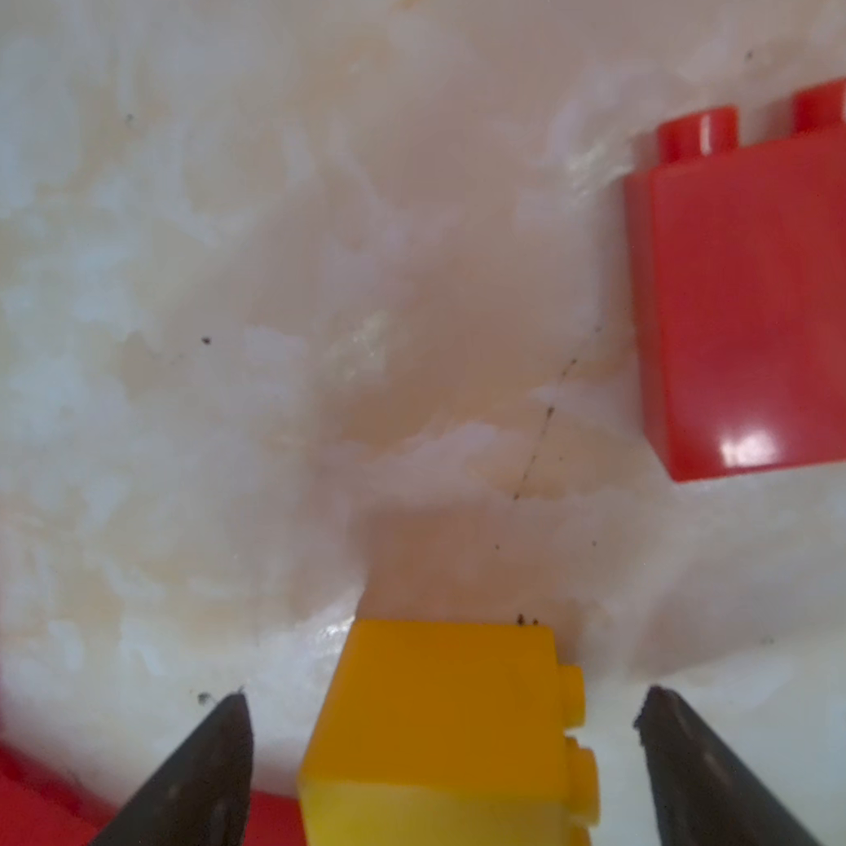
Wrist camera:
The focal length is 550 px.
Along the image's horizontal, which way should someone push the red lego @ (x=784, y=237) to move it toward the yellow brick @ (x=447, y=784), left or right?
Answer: left
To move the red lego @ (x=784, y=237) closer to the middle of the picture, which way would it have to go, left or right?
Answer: left
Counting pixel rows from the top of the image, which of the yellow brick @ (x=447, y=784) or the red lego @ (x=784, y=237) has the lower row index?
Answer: the red lego
